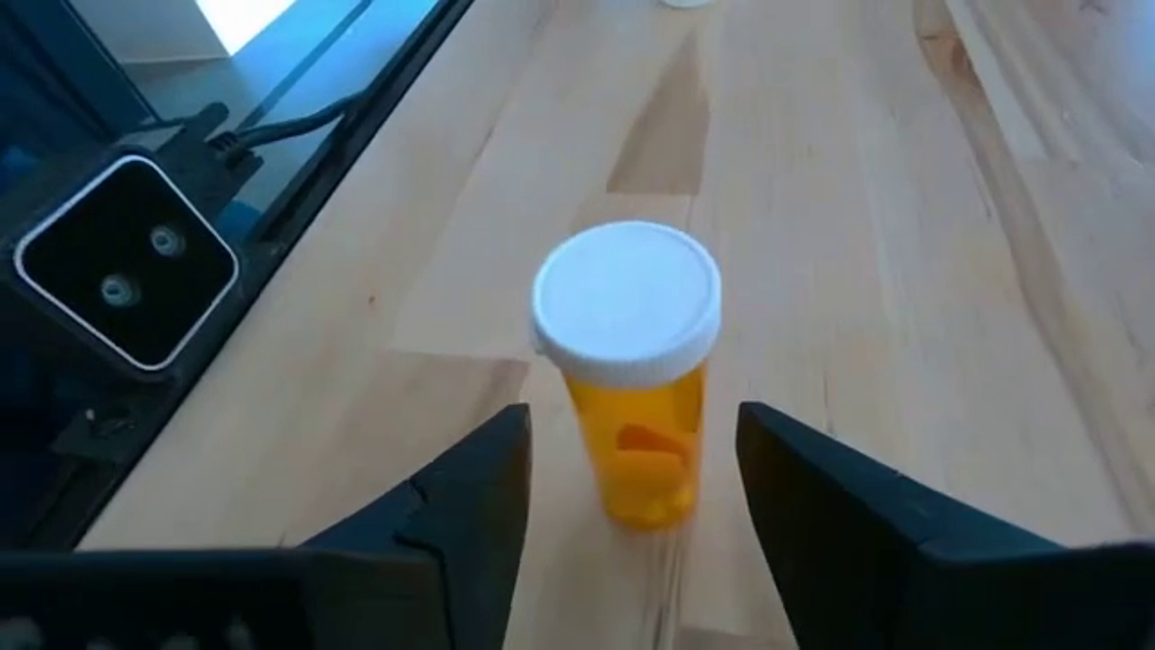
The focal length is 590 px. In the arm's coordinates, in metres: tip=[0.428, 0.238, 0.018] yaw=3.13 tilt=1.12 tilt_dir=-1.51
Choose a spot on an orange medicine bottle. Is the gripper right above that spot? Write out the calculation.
Orange medicine bottle: pixel (627, 286)
Going straight down, the gripper lands at: (644, 423)
Offset right in the picture ≈ 0.001 m
Offset up in the picture ≈ -0.002 m
Picture right, in the arm's axes = (cos(yaw), sin(yaw)) = (cos(3.13), sin(3.13)) = (-1.000, 0.012)
Picture up, in the arm's axes = (-sin(yaw), cos(yaw)) = (-0.012, -1.000)
Move = offset right * picture right + offset up * picture up = 0.001 * (-1.000, 0.012) + (-0.002) * (-0.012, -1.000) = (-0.001, 0.002) m
Goal = tip + move = (0.428, 0.238) + (-0.001, 0.002) = (0.427, 0.240) m
Distance to move = sqrt((-0.001)^2 + 0.002^2) = 0.002 m
Lined up (within 0.02 m)? 0.002 < 0.02, so yes
